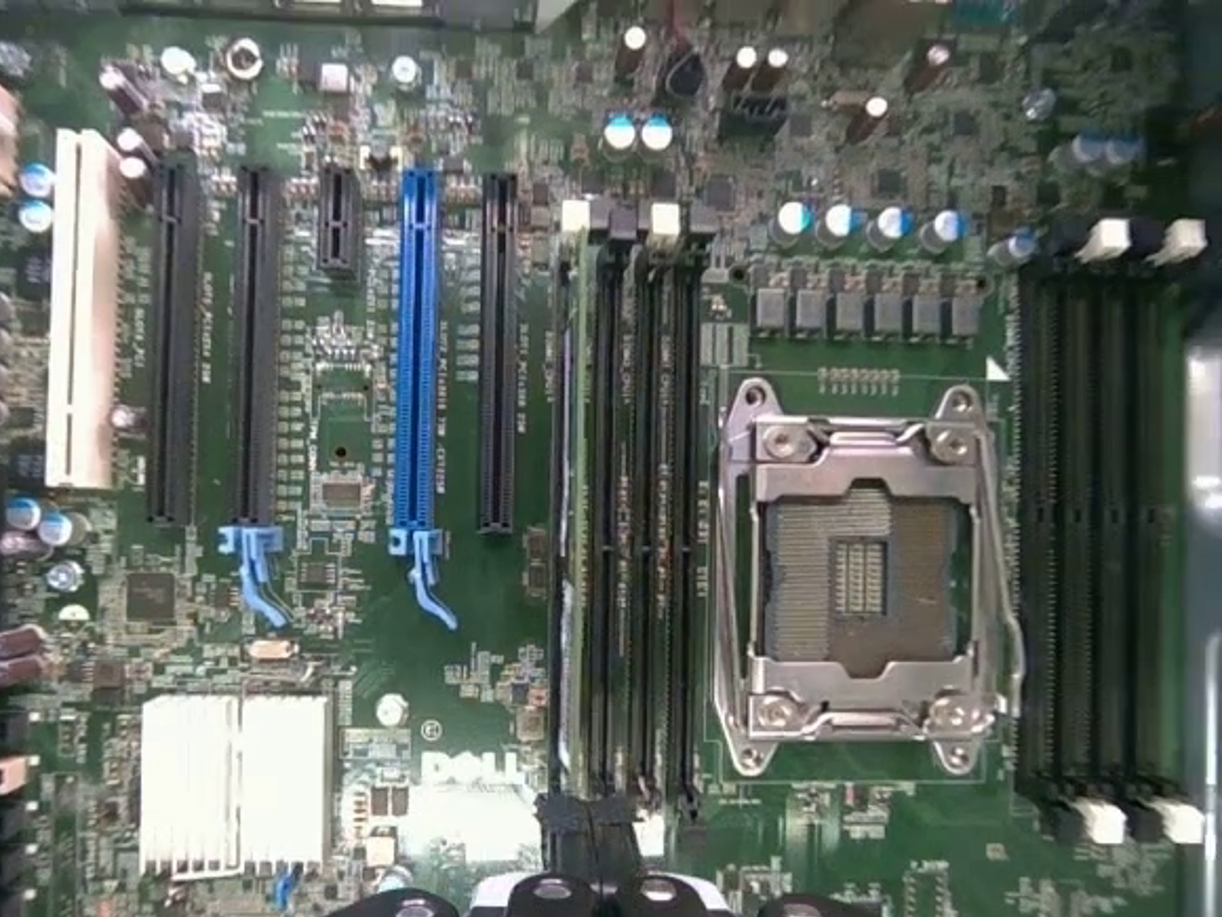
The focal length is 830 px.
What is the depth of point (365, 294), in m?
0.214
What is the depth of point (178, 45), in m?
0.213
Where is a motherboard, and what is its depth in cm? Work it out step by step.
Position in the image: (605, 401)
Edge pixels: (11, 505), (1176, 505)
Apparent size = 1176 - 11 = 1165 px
Physical size ~ 30.2 cm
Depth = focal length * physical size / apparent size = 830 * 30.2 / 1165 = 21.5 cm
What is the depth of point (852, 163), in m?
0.221
